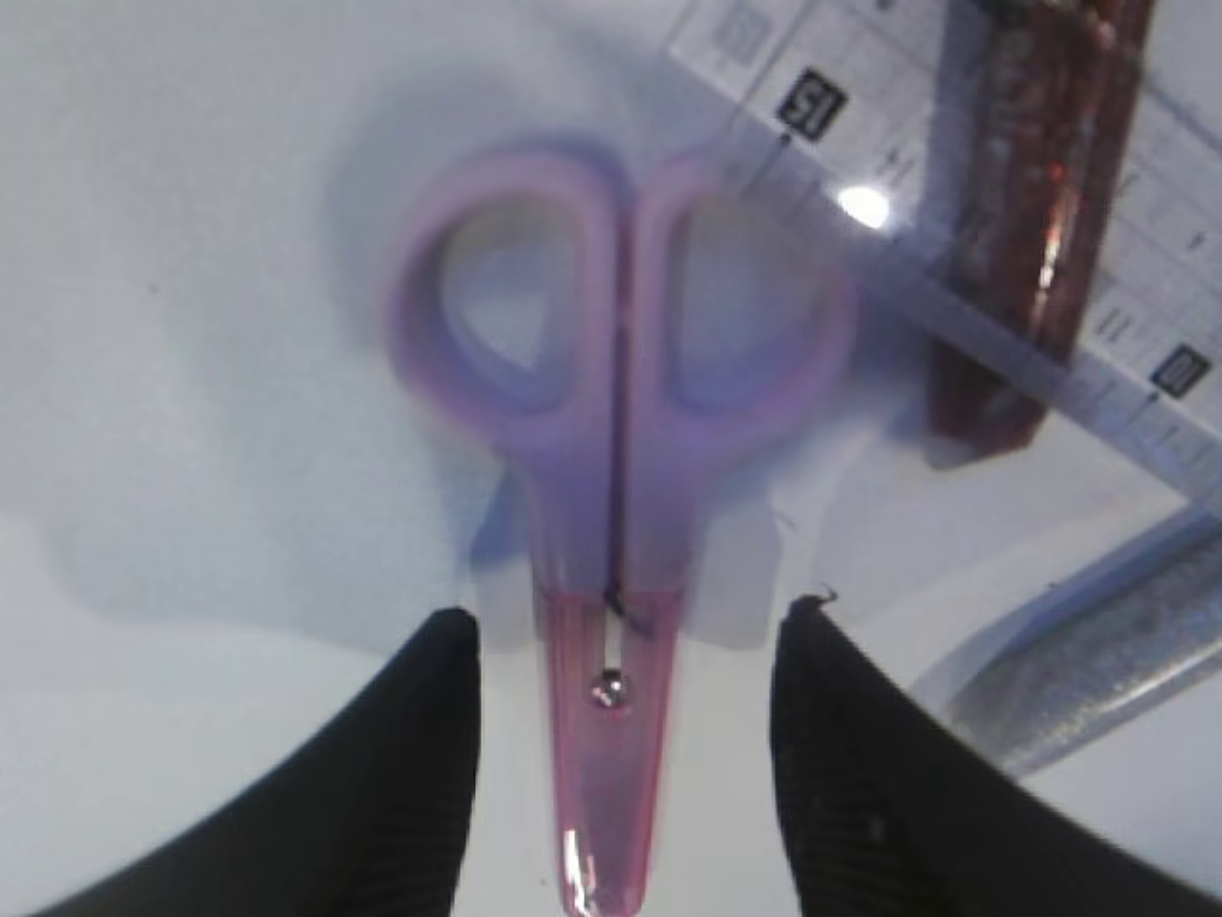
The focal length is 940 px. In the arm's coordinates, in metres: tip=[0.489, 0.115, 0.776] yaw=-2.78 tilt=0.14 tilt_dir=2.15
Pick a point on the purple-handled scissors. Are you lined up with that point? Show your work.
Purple-handled scissors: at (615, 480)
Where the gripper would land: (628, 642)
Error right in the image ≈ -0.003 m
Error up in the image ≈ 0.024 m
Image right, in the arm's axes = (cos(yaw), sin(yaw)) = (cos(-2.78), sin(-2.78)) = (-0.935, -0.354)
Image up, in the arm's axes = (-sin(yaw), cos(yaw)) = (0.354, -0.935)
Move = error right × image right + error up × image up = -0.003 × (-0.935, -0.354) + 0.024 × (0.354, -0.935) = (0.011, -0.021) m
Target = tip + move = (0.489, 0.115) + (0.011, -0.021) = (0.500, 0.094) m
Distance to move = √(0.011² + (-0.021)²) = 0.024 m
Lined up (within 0.02 m)? 0.024 ≥ 0.02, so no
